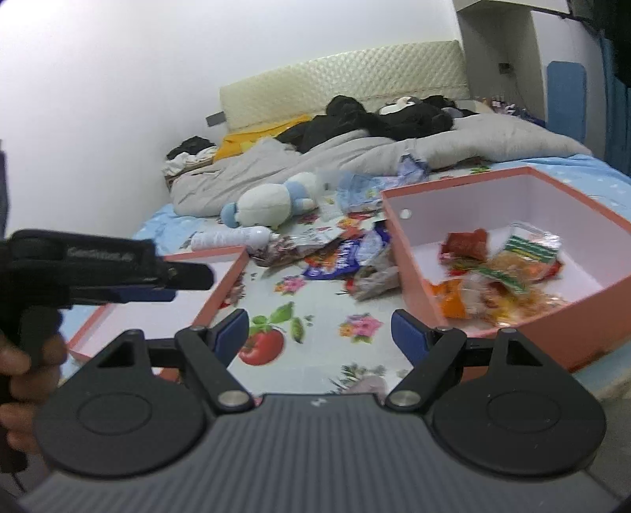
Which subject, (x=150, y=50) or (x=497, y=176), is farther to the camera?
(x=150, y=50)

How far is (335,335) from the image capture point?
38.2 centimetres

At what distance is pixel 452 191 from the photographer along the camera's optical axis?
473mm

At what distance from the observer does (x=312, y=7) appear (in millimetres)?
1625

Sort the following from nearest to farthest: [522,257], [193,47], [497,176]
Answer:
1. [522,257]
2. [497,176]
3. [193,47]

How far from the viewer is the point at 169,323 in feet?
1.55

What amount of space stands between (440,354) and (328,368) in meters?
0.28

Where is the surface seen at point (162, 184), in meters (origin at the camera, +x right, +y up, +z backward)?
(-1.164, 0.446, -1.906)

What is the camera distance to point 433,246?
0.51 meters

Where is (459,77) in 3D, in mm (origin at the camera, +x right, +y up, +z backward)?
(1001, 1211, -1692)

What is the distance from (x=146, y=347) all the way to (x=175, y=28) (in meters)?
2.70

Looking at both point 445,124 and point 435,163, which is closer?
point 435,163

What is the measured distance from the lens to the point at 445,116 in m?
0.95

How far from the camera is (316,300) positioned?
1.508 ft

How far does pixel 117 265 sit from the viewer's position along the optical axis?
0.12 m

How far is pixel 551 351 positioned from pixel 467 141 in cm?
76.4

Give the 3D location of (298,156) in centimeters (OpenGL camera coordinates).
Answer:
(-7.7, 30.7, -98.8)

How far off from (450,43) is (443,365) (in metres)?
2.32

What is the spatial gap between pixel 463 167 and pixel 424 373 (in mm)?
888

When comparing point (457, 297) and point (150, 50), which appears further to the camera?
point (150, 50)

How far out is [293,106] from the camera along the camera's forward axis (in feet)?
6.36

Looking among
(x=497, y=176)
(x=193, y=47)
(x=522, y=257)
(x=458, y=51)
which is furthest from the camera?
(x=193, y=47)

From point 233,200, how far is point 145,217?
1224 mm
